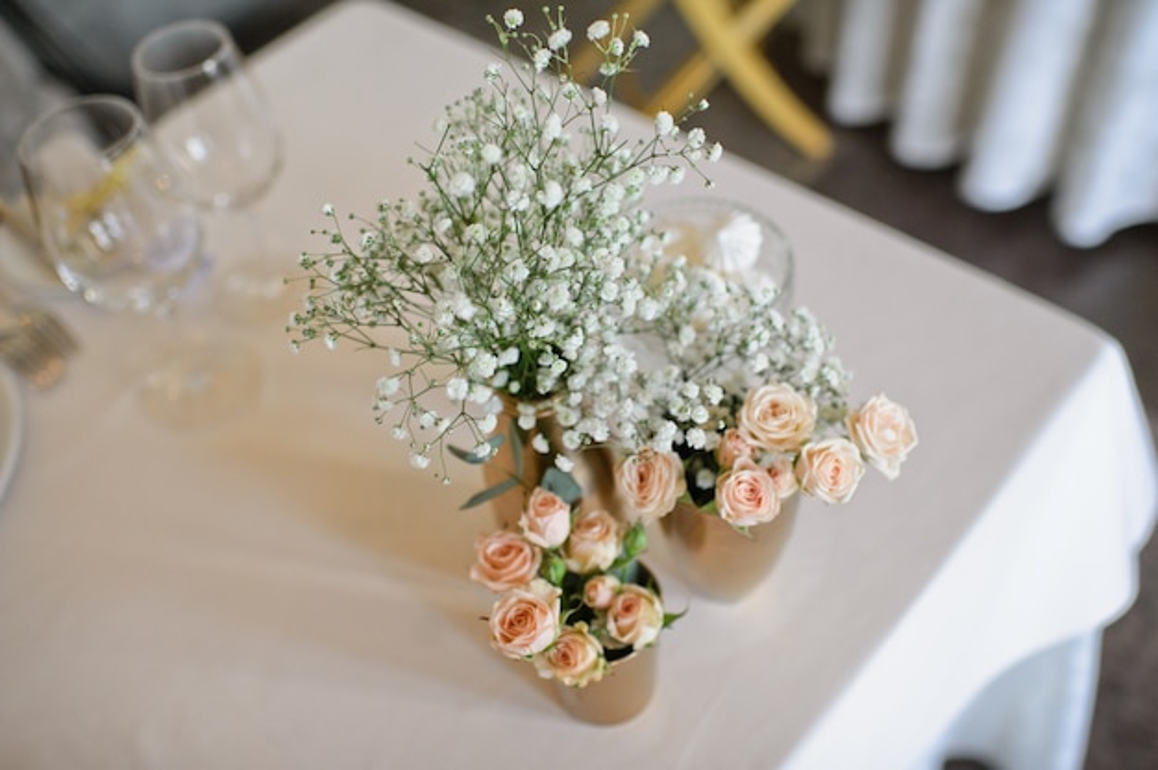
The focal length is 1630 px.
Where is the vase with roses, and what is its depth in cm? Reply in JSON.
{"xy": [746, 430], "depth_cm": 79.7}
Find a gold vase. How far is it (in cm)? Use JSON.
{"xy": [618, 680], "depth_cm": 83.6}
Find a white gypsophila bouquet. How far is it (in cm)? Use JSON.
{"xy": [509, 254], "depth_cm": 77.7}
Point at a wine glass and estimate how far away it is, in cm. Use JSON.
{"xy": [132, 248], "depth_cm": 101.0}
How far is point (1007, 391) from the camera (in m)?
0.98
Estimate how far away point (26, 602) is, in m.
0.97
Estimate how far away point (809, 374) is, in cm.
81.0
